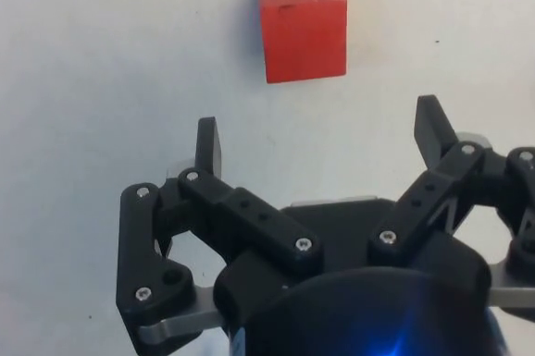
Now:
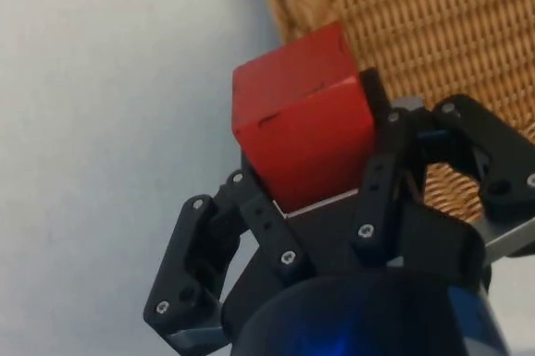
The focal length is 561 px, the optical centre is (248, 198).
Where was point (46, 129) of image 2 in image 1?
out of view
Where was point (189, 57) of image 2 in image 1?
out of view
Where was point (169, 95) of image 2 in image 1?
out of view
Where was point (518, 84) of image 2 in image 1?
out of view
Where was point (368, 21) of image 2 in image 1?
out of view
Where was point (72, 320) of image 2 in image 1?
[220, 98]
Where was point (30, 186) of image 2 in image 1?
out of view
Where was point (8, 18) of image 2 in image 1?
out of view
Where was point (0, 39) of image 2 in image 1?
out of view
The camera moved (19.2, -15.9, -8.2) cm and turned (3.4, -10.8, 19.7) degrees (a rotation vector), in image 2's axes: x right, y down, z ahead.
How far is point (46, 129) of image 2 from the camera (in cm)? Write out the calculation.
Same point in image 1: out of view, so can't triangulate
Depth by eye ~ 39.0 cm
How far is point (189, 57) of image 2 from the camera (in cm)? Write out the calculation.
Same point in image 1: out of view, so can't triangulate
Depth by eye ~ 36.5 cm
